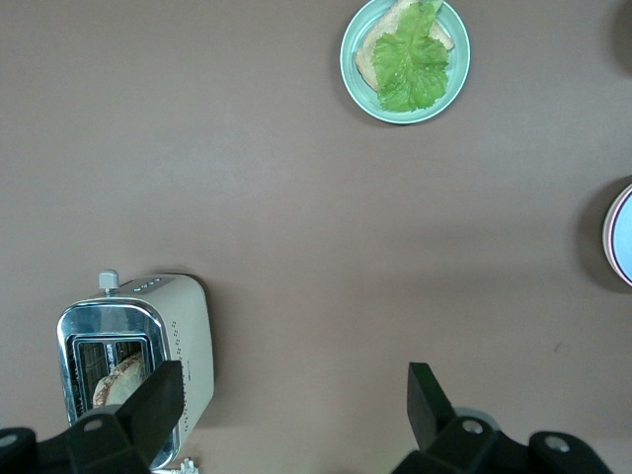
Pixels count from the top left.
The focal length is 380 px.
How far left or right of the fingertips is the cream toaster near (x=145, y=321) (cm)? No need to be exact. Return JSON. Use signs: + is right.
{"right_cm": -22}
